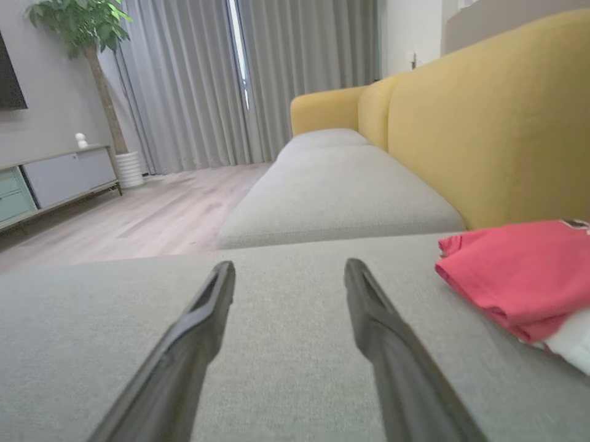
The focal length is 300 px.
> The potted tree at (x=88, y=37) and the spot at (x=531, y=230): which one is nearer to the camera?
spot at (x=531, y=230)
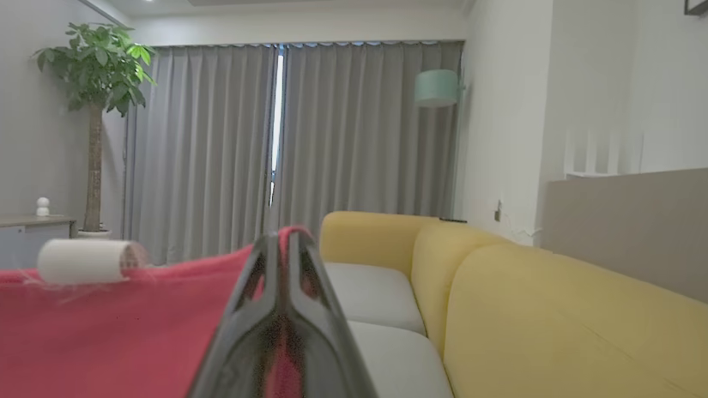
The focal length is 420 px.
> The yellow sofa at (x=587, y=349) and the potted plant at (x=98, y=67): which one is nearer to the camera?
yellow sofa
